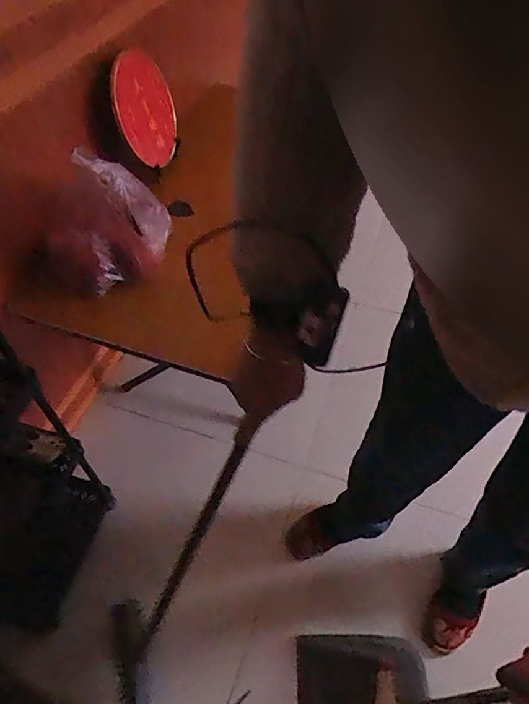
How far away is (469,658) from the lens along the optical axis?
920mm

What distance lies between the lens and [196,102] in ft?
4.34

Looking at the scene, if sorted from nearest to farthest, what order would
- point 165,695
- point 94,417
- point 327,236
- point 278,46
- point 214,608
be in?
1. point 278,46
2. point 327,236
3. point 165,695
4. point 214,608
5. point 94,417

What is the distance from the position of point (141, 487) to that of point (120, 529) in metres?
0.11

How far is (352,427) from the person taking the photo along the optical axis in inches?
49.46

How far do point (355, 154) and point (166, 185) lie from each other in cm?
89.5

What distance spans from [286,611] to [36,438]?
61.4cm

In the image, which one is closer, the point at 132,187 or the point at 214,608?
the point at 132,187

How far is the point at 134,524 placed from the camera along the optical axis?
1.16m

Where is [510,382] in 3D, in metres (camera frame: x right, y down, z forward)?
(0.235, 0.029, 0.455)

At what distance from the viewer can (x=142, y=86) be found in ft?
3.45

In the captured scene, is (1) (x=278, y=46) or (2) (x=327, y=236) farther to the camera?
(2) (x=327, y=236)

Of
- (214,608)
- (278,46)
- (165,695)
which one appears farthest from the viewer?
(214,608)

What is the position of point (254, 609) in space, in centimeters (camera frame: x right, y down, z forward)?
(-2.1, 53.7, 99.0)

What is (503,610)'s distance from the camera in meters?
0.92

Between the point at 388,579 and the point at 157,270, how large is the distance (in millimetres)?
823

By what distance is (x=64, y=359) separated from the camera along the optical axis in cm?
112.8

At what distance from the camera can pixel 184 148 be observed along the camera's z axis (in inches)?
48.79

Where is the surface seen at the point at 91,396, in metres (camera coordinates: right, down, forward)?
(-0.445, 0.116, 1.224)

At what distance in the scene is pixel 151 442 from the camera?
1.20 metres

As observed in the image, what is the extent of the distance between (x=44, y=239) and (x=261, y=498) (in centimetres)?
77.3

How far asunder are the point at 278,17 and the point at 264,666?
1045 millimetres

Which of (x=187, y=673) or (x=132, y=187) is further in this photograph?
(x=187, y=673)
